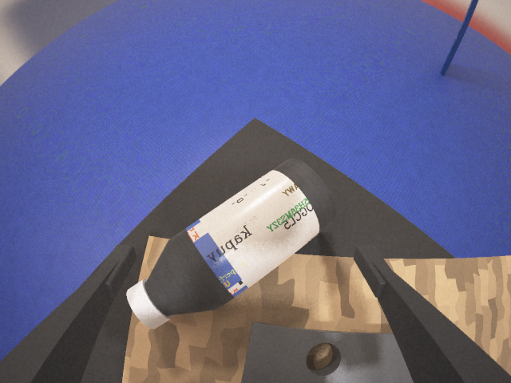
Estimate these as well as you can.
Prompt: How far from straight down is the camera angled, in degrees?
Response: 28 degrees.

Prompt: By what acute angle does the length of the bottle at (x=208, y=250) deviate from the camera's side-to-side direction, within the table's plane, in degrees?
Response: 37 degrees.

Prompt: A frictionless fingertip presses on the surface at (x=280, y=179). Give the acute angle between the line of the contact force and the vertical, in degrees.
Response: 20 degrees.

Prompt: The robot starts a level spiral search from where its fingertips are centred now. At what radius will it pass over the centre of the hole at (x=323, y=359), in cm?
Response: 7.1 centimetres.

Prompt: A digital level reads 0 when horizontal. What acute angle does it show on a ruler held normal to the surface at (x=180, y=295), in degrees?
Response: 50 degrees.

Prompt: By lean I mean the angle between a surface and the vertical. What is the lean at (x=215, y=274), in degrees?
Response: 59 degrees.

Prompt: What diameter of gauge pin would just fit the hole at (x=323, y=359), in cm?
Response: 2.1 centimetres.

